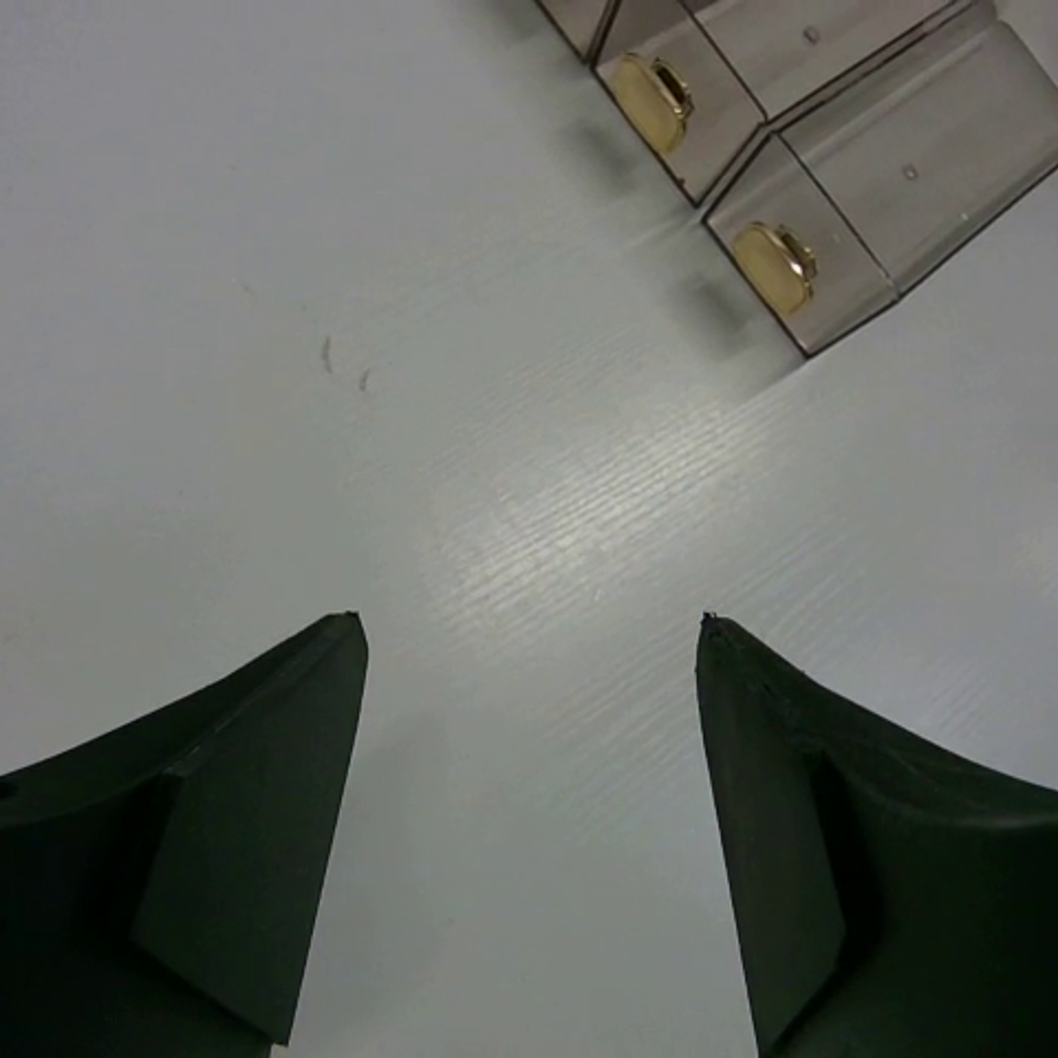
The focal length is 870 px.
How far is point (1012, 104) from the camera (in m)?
0.434
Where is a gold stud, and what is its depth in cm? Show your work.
Position in the image: (649, 89)
Edge pixels: (620, 59), (685, 134)
Size in the image = sqrt((685 - 620)^2 + (134 - 59)^2) = 99 px
True size ≈ 3.9 cm
Depth = focal length * true size / size in the image = 870 * 3.9 / 99 = 34.3 cm
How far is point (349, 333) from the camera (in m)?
0.329
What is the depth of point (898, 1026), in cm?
6.9
